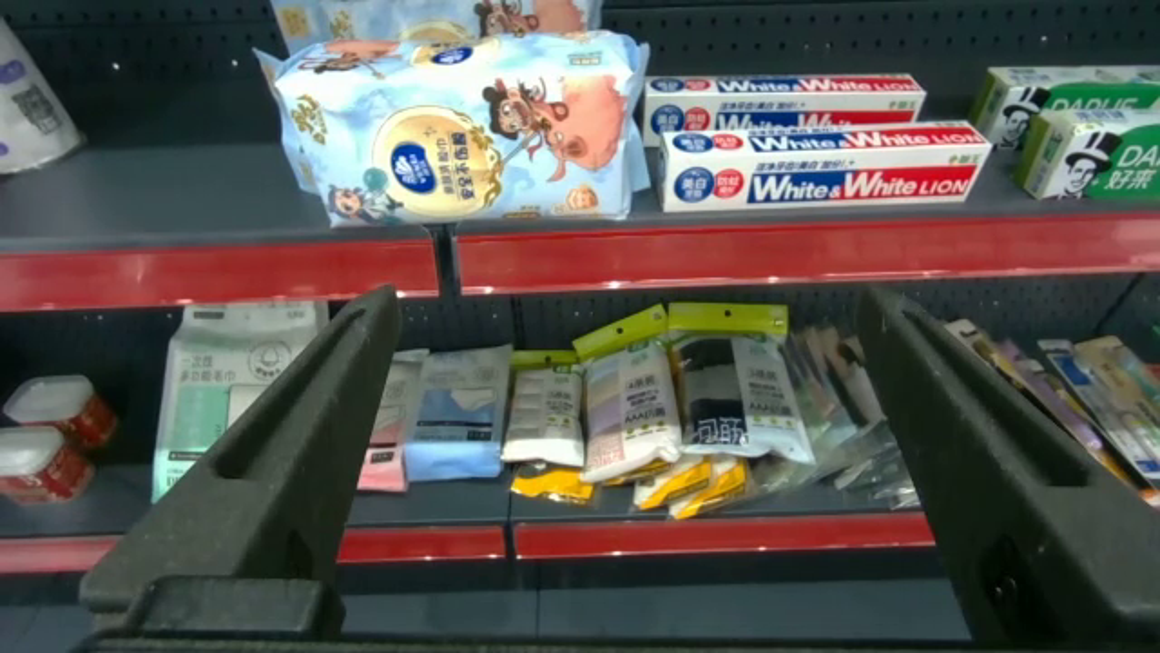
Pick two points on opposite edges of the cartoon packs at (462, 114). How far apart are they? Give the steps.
Physical size ≈ 10.5 cm
Opposite edges: (460, 44), (465, 218)
Apparent size = √((465 − 460)² + (218 − 44)²) = 174 px
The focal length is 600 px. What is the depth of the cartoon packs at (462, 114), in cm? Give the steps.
Depth = focal length × physical size / apparent size = 600 × 10.5 / 174 = 36.2 cm
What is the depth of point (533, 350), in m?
0.862
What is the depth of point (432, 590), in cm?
102.9
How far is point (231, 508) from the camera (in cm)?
7.5
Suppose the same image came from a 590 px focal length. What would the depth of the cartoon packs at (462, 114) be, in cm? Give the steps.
Depth = focal length × physical size / apparent size = 590 × 10.5 / 174 = 35.6 cm
